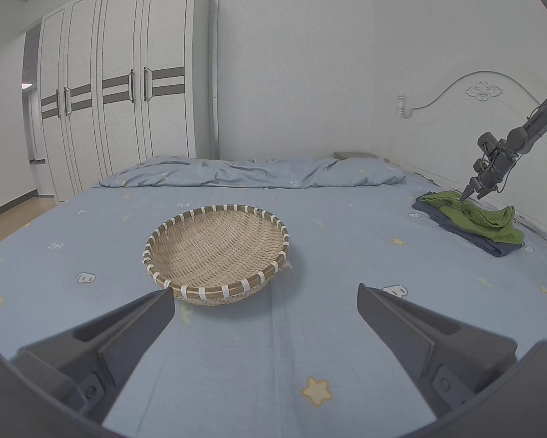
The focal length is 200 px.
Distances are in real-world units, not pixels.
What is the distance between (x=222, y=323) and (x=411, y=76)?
175.7cm

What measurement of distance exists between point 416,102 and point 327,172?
3.055 ft

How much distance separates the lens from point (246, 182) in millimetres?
877

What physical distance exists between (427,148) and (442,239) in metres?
0.923

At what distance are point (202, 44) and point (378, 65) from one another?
1.600 meters

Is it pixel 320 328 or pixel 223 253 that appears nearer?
pixel 320 328

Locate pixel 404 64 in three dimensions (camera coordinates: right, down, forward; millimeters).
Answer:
(1021, -1136, 1089)

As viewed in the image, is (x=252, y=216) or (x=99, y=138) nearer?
(x=252, y=216)

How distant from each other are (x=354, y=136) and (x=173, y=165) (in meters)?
1.699

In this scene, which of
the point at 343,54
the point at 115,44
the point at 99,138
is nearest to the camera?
the point at 115,44

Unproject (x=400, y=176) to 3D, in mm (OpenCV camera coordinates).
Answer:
(680, -211, 951)

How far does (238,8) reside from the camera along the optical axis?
1.174 meters

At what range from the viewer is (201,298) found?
9.83 inches

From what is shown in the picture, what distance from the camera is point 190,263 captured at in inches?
15.83

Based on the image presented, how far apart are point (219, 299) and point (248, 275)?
117 millimetres

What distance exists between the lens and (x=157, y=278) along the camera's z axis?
0.261 m

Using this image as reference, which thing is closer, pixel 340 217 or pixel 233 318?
pixel 233 318

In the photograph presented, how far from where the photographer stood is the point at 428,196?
2.230ft

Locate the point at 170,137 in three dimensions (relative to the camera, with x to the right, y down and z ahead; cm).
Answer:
(-72.0, -55.6, 122.5)

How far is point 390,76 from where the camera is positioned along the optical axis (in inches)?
50.88

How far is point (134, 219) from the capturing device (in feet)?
1.833

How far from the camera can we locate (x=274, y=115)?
168.1 centimetres

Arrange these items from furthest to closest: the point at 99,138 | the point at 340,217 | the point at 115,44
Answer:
the point at 99,138 > the point at 115,44 > the point at 340,217
